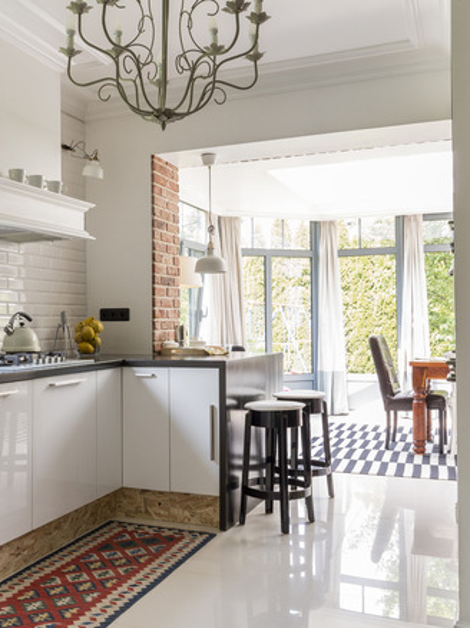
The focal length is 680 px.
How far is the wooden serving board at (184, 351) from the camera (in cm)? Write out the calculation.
Edges: (160, 351), (208, 352)
Physical size ≈ 31.1 cm
Size in the image = √((208 - 160)² + (352 - 351)²) = 48 px
Distance from the camera = focal length · physical size / size in the image = 680 · 31.1 / 48 = 440.6 cm
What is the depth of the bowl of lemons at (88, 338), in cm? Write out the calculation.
Edges: (88, 317), (88, 355)
Physical size ≈ 25.3 cm
Size in the image = 355 - 317 = 38 px
Distance from the camera = focal length · physical size / size in the image = 680 · 25.3 / 38 = 452.7 cm
